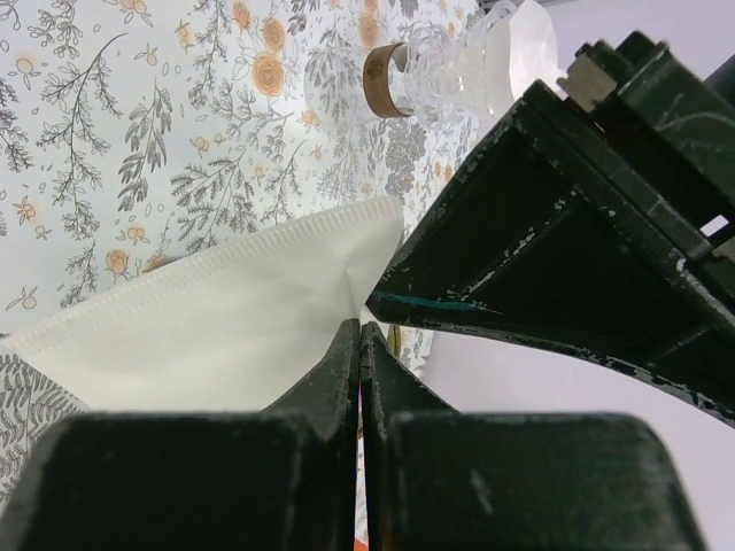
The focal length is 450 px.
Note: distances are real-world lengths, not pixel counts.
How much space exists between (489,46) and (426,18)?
14.35 inches

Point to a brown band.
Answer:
(396, 75)

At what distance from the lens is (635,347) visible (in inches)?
4.28

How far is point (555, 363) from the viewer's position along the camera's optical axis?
0.693 meters

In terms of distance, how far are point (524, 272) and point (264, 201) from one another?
386mm

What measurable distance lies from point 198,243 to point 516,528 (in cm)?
42.1

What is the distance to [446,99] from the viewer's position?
15.94 inches

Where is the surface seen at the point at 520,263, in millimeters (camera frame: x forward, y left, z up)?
(119, -41, 4)

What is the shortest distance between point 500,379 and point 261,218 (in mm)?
483

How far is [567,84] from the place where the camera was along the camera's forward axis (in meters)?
0.088

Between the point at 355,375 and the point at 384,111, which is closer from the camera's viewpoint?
the point at 355,375

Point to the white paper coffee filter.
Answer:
(219, 311)

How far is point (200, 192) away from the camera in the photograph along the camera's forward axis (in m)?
0.408

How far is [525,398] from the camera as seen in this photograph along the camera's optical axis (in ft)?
2.326

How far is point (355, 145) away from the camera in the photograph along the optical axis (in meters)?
0.568

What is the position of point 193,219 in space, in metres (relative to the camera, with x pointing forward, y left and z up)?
(0.407, 0.156, 0.052)

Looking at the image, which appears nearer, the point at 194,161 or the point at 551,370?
the point at 194,161

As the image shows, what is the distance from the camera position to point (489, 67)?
352mm

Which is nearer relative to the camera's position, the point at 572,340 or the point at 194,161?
the point at 572,340
